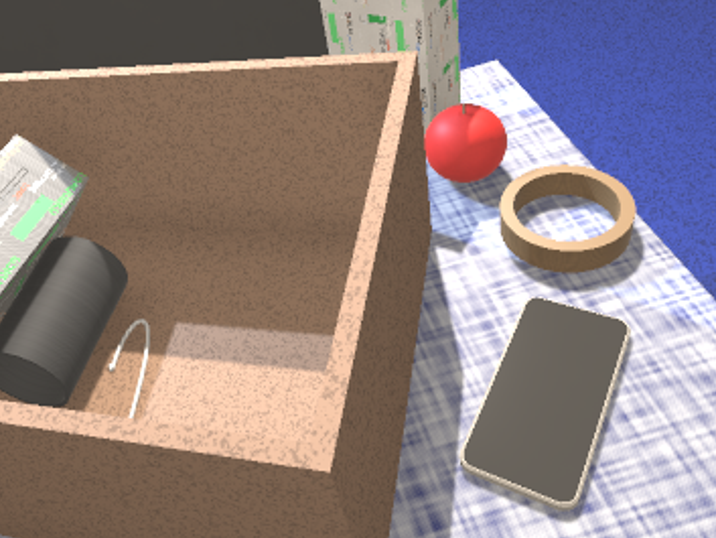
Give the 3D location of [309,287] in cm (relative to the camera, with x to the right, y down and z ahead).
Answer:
(-4.0, 1.4, 56.8)

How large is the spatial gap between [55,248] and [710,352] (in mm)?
470

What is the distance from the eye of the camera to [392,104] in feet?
1.431

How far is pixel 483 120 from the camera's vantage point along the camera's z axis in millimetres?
590

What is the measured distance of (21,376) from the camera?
525 millimetres

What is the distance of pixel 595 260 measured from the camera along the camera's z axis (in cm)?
54.4

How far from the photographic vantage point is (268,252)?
600 mm

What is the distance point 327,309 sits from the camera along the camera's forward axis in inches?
21.69

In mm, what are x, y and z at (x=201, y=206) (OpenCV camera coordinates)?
(-138, -55, 607)

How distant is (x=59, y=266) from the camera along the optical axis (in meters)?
0.517

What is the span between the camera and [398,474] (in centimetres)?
46.0

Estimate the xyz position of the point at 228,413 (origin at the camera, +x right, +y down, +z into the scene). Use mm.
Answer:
(-93, 102, 499)

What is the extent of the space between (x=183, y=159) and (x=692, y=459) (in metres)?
0.410

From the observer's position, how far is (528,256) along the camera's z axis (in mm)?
556
